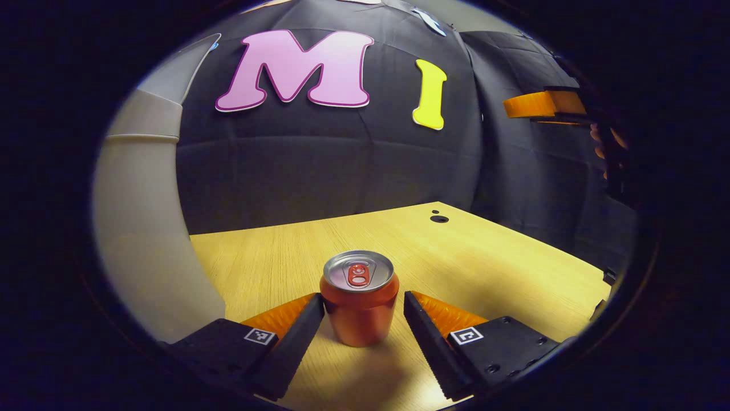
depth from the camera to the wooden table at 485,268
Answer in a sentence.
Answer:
The wooden table at 485,268 is at a depth of 0.294 metres.
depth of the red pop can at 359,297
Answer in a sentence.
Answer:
The red pop can at 359,297 is at a depth of 0.114 metres.
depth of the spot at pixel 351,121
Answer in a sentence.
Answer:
The spot at pixel 351,121 is at a depth of 0.394 metres.
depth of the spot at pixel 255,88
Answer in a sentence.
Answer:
The spot at pixel 255,88 is at a depth of 0.254 metres.
